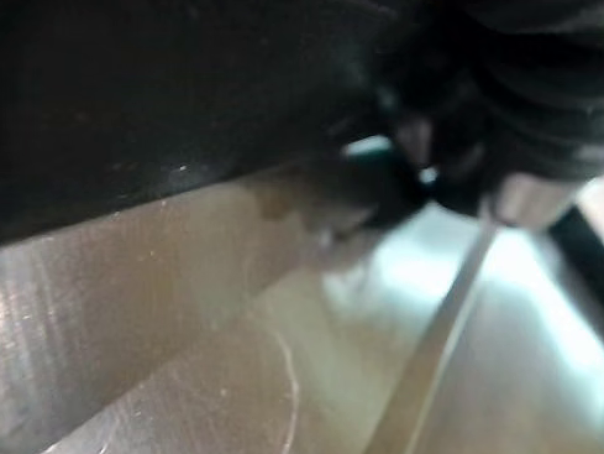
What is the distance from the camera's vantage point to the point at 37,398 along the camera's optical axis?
0.136 feet

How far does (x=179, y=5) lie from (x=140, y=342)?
0.138 ft

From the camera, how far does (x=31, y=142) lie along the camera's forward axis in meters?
0.04

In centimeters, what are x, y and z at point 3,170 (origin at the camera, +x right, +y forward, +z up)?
(-2.9, 3.6, 0.6)

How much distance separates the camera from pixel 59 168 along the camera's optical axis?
0.04 metres

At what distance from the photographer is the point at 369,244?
9.4 centimetres

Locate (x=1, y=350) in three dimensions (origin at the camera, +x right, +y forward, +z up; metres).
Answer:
(-0.035, 0.043, -0.014)

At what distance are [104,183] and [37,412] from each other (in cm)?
2.7

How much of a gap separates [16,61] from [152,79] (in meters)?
0.02

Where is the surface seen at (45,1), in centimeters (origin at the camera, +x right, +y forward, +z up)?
(-1.7, 2.4, 1.5)

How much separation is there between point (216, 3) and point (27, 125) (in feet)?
0.07

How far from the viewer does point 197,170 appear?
0.06m

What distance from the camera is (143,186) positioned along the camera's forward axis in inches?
2.15

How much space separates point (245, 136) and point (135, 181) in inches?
0.69

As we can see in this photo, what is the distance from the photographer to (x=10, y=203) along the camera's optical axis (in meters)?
0.04

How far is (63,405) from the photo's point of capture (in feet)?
0.14

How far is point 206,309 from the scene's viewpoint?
0.204 ft
